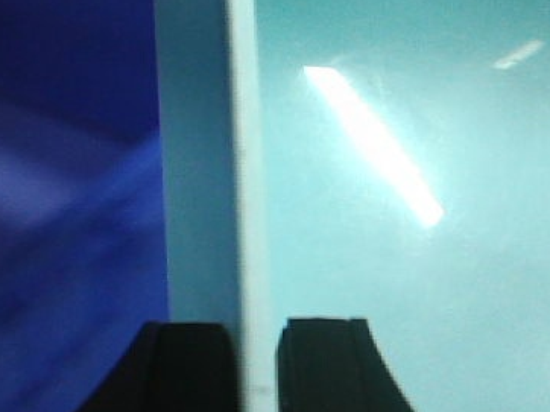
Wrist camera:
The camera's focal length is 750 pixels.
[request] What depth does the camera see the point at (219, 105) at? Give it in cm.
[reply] about 10.4 cm
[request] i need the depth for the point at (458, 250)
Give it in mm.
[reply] about 219 mm
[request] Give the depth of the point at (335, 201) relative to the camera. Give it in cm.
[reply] about 21.8 cm
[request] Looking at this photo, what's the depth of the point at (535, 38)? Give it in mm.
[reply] about 243 mm
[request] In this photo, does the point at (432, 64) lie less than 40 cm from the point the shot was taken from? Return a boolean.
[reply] true
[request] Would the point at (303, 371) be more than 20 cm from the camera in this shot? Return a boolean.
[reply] false
